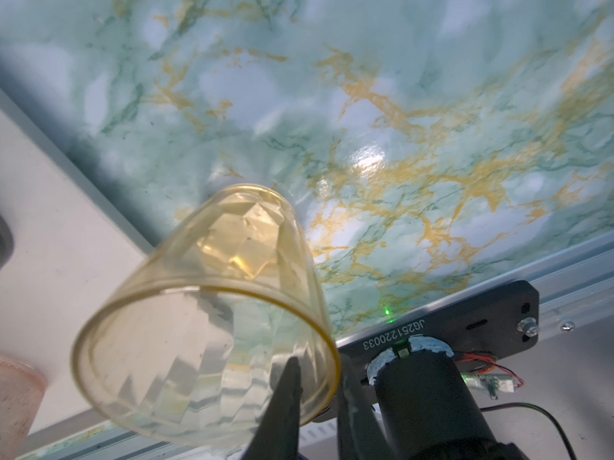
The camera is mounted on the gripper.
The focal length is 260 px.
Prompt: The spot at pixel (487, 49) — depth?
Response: Close to 4.2 inches.

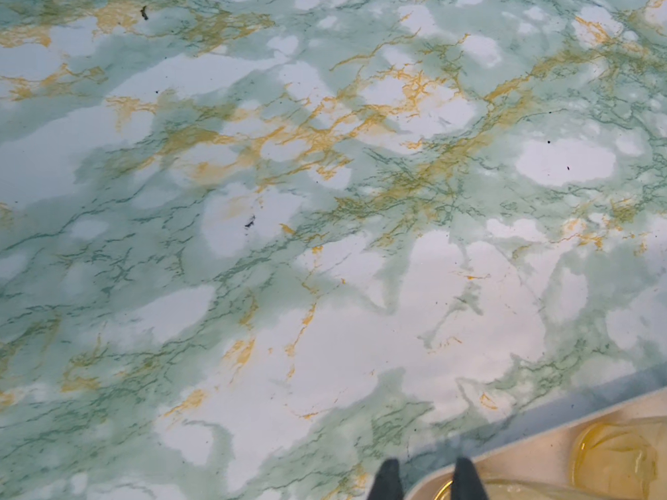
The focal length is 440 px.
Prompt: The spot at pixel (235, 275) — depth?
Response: Close to 11.1 inches.

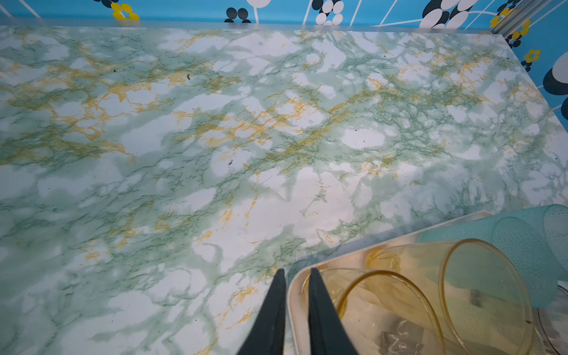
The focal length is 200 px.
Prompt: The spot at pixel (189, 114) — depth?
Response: Close to 12.2 inches.

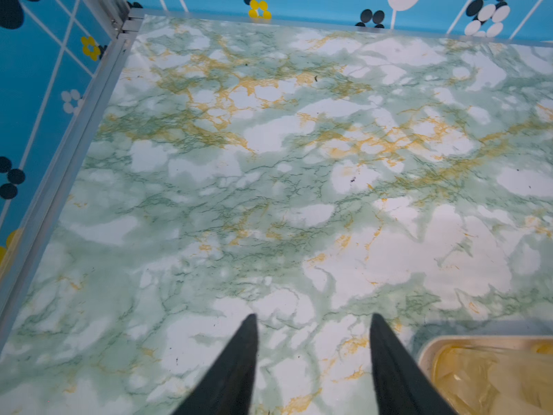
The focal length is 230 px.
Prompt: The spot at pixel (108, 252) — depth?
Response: Close to 10.7 inches.

